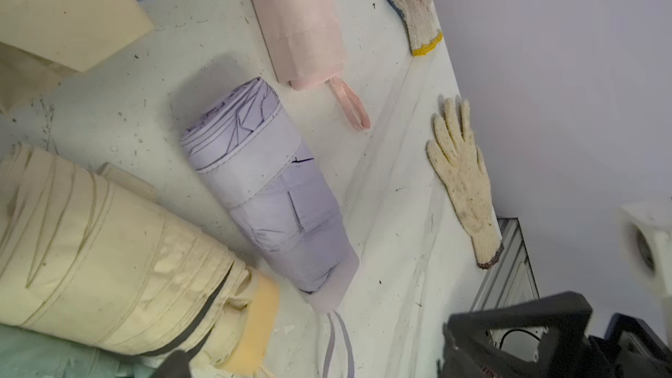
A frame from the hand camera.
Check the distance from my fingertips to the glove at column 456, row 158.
About 42.3 cm
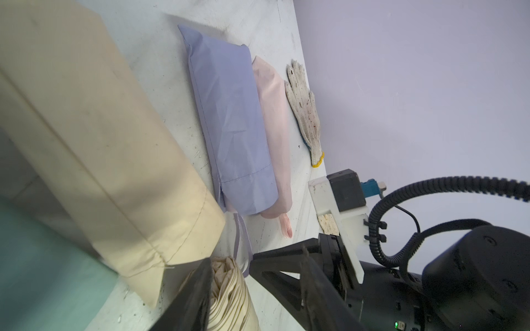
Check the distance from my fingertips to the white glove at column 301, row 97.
About 37.1 cm
